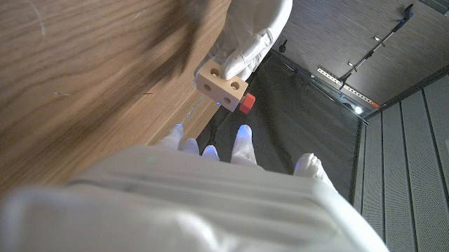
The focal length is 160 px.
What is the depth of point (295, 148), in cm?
83.5
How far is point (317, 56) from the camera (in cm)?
196.4
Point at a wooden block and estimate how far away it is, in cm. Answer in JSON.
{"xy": [223, 90], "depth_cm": 22.1}
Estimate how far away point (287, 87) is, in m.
1.021
